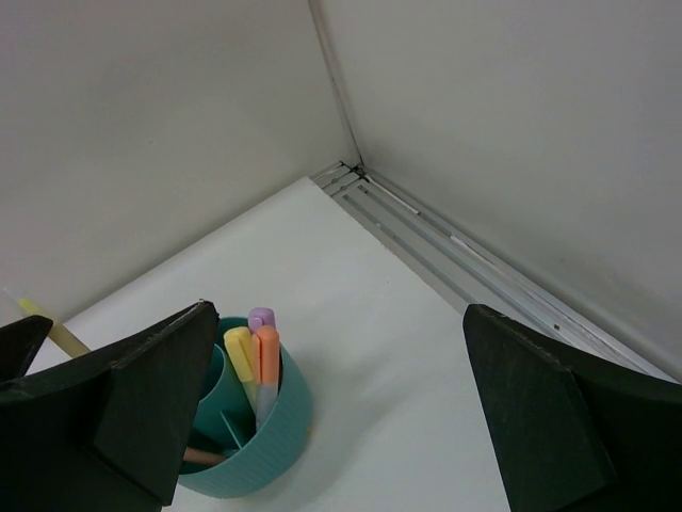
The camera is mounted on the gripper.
What's the range from the camera to the round teal plastic organiser located at (275, 447)?
Answer:
~345 mm
Estimate the left/right move needed to align the gripper with the round teal plastic organiser located at (275, 447).
Answer:
left by 51 mm
